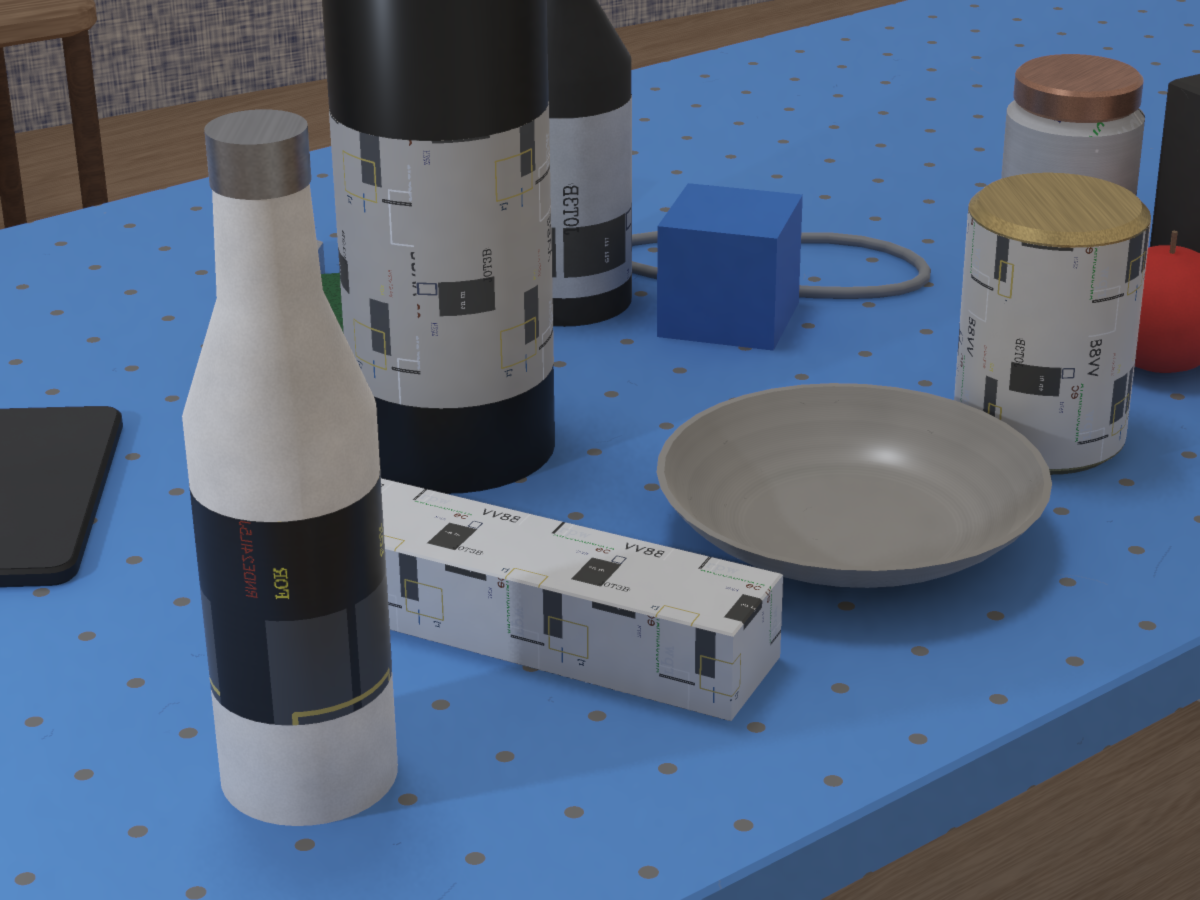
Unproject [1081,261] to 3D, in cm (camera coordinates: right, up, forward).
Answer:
(19.2, 7.5, 90.2)

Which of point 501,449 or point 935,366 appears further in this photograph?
point 935,366

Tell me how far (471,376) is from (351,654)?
22.0 cm

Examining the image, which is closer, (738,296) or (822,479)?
(822,479)

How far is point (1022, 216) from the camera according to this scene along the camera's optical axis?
3.005ft

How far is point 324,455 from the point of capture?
0.685 meters

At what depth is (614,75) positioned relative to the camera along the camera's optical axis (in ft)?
3.413

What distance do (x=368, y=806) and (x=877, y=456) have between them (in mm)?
300

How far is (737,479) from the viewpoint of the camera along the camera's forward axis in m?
0.933

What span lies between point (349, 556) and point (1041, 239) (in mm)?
342

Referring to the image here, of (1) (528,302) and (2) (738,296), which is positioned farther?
(2) (738,296)

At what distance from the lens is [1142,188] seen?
1.241m

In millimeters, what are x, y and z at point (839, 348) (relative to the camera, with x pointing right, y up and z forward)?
(113, 48, 1063)

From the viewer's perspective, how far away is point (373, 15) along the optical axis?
0.851 m

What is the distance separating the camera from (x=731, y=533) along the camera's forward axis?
2.943ft

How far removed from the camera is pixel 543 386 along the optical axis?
0.947 m

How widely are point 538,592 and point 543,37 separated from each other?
22.6 centimetres
